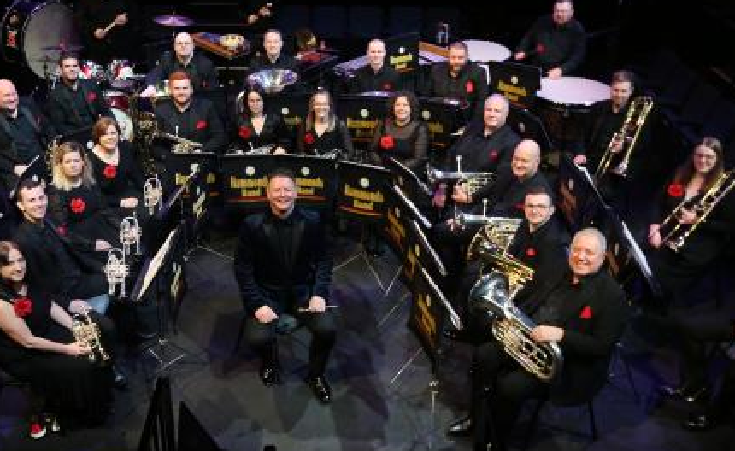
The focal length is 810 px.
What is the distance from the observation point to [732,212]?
6278 millimetres

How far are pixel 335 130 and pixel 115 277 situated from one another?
2.68 m

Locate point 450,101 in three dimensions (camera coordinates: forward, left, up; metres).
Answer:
(8.03, -0.81, 1.21)

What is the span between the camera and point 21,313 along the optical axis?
4.83m

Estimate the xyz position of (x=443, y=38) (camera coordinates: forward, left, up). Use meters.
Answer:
(10.44, -0.96, 2.38)

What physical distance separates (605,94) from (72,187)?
18.1ft

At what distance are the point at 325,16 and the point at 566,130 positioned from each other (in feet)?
15.6

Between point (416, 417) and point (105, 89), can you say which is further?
point (105, 89)

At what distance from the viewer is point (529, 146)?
6240 millimetres

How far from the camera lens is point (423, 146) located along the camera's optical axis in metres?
7.37

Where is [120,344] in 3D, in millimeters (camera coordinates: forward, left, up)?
(6168, 1924, -926)

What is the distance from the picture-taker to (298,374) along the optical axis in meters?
6.00

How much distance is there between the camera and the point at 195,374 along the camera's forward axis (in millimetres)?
5956

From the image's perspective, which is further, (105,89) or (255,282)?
(105,89)

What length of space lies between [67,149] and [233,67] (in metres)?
4.36

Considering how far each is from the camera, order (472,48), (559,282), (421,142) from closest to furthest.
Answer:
(559,282)
(421,142)
(472,48)

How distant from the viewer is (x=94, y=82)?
8.07 metres

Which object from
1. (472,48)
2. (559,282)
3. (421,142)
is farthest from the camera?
(472,48)

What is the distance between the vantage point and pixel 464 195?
670 centimetres

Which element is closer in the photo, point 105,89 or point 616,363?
point 616,363

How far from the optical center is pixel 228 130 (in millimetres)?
8026

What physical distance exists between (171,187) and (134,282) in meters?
1.44

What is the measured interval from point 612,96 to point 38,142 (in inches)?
217
